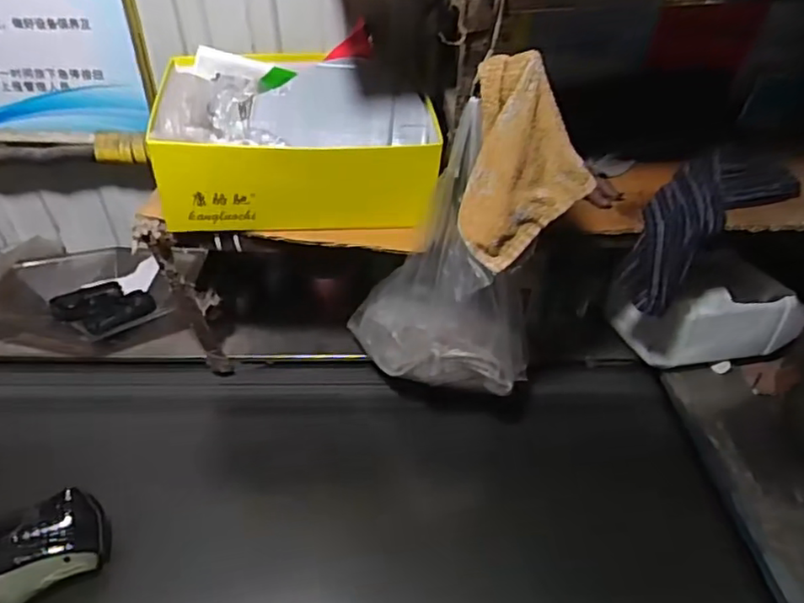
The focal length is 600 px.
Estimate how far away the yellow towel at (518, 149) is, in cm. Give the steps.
Endpoints: (499, 55), (499, 272)
Actual size ≈ 22.2 cm
Size in pixels = 272 - 55 = 217 px
Distance = focal length * actual size / size in pixels = 600 * 22.2 / 217 = 61.4 cm
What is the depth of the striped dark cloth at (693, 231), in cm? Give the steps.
Endpoints: (623, 291), (776, 158)
Actual size ≈ 27.1 cm
Size in pixels = sqrt((776 - 623)^2 + (291 - 158)^2) = 203 px
Distance = focal length * actual size / size in pixels = 600 * 27.1 / 203 = 80.1 cm
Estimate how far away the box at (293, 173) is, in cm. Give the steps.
Endpoints: (146, 142), (442, 142)
Actual size ≈ 38.9 cm
Size in pixels = 442 - 146 = 296 px
Distance = focal length * actual size / size in pixels = 600 * 38.9 / 296 = 78.9 cm
